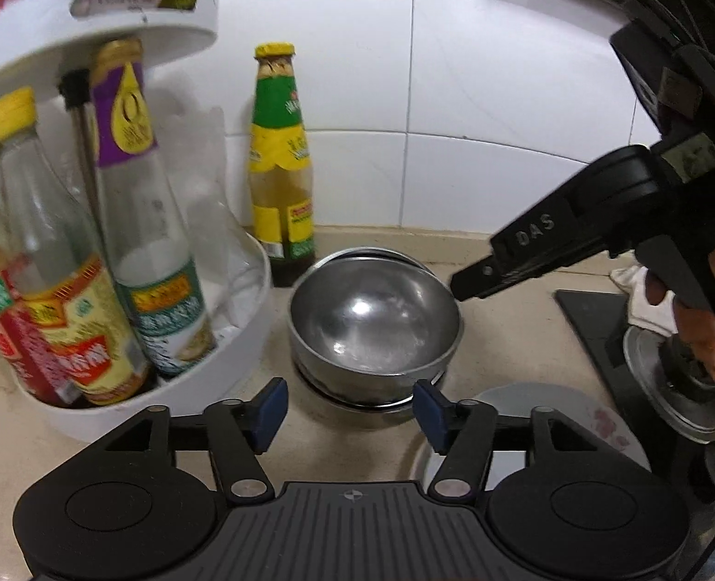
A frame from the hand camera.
1. Depth-wise, which is further back, the spot at pixel <539, 540> or the spot at pixel <399, 78>?
the spot at pixel <399, 78>
2. What's the range from the camera to the spot at pixel <396, 233>?
~43.0 centimeters
3. Measure how far the spot at pixel <91, 297> and the spot at pixel <399, 78> are from each other.
~35.9 centimeters
4. Say how far the spot at pixel <539, 540> is from the spot at pixel <396, 233>.
~40.7 centimeters
5. How far is the spot at pixel <391, 185> from where the picture was taken?
~40.9 centimeters
